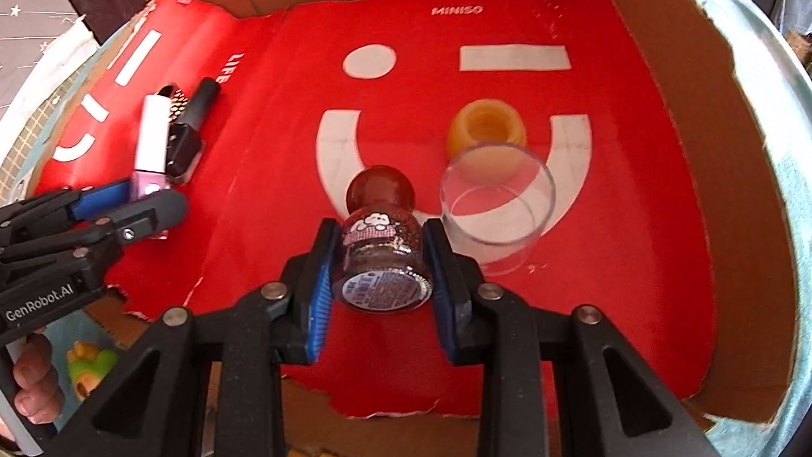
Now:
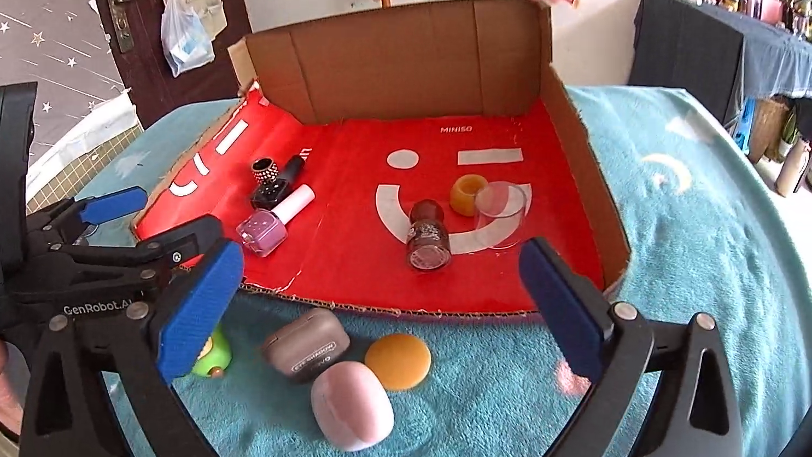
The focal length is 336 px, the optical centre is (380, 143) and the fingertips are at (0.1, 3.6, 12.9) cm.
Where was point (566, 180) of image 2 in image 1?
[650, 105]
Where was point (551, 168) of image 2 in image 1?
[620, 83]
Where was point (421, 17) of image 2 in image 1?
out of view
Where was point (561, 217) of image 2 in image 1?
[646, 182]
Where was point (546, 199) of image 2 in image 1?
[617, 144]
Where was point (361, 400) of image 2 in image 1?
out of view
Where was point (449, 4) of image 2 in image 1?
out of view
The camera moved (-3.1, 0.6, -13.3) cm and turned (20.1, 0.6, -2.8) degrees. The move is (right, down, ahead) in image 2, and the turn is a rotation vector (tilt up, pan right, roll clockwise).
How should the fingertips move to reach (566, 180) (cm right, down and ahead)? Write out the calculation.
In image 1: (650, 105)
Lens distortion: too large to triangulate
Depth by eye ≈ 23.8 cm
Right of the camera ≈ 14.9 cm
Down from the camera ≈ 2.9 cm
From the fingertips = (right, down, depth) - fingertips = (14.9, 2.9, 23.8) - (0.1, 3.6, 12.9) = (14.8, -0.7, 10.9) cm
Between the fingers? no
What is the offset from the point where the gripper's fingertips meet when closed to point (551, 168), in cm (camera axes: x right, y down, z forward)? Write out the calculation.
In image 1: (620, 83)
Lens distortion: too large to triangulate
Depth by eye ≈ 26.8 cm
Right of the camera ≈ 15.1 cm
Down from the camera ≈ 2.2 cm
From the fingertips = (right, down, depth) - fingertips = (15.1, 2.2, 26.8) - (0.1, 3.6, 12.9) = (15.0, -1.4, 13.9) cm
Between the fingers? no
